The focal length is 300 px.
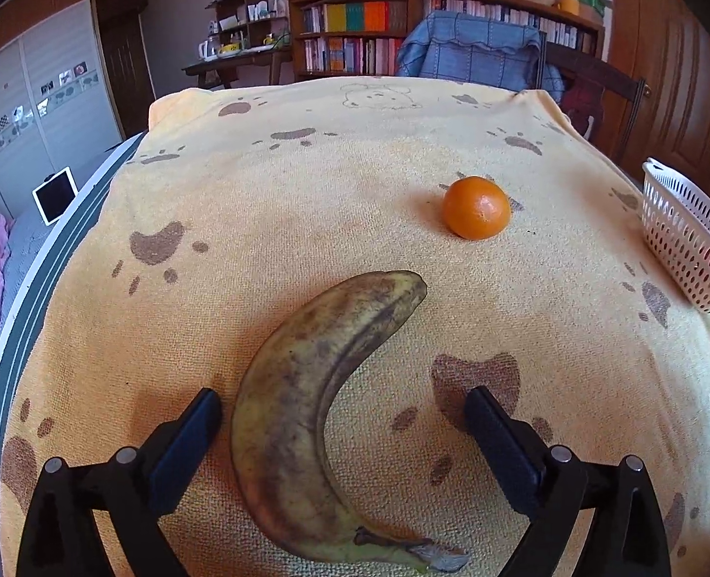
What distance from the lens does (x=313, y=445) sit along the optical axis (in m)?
0.083

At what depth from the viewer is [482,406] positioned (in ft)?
0.311

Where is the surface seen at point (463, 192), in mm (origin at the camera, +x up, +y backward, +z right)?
(53, -153, 59)

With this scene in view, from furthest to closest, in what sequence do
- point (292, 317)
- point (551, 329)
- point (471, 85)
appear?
point (471, 85) > point (551, 329) > point (292, 317)

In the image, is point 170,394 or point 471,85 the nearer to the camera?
point 170,394

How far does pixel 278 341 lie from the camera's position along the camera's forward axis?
0.326ft

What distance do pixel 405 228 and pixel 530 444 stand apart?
0.439 ft

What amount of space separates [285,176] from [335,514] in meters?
0.202

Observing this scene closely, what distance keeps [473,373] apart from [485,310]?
0.115 ft

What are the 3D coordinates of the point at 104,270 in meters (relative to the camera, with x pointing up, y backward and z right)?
(0.015, -0.146, -0.160)

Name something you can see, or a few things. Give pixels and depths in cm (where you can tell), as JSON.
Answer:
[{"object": "orange", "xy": [477, 207], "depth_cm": 15.1}, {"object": "paw-print towel", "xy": [297, 187], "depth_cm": 19.7}, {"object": "tablet", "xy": [56, 202]}, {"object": "yellow towel", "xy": [356, 187], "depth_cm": 19.8}]

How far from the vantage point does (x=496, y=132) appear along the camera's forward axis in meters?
0.287

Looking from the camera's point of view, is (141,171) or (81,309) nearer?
(81,309)

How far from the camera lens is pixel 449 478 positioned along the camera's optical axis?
0.300 feet

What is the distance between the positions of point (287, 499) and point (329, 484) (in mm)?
14

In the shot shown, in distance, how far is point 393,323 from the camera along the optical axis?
0.385 feet

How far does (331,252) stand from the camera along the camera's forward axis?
0.528ft

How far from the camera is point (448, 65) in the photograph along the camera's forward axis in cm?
89.3
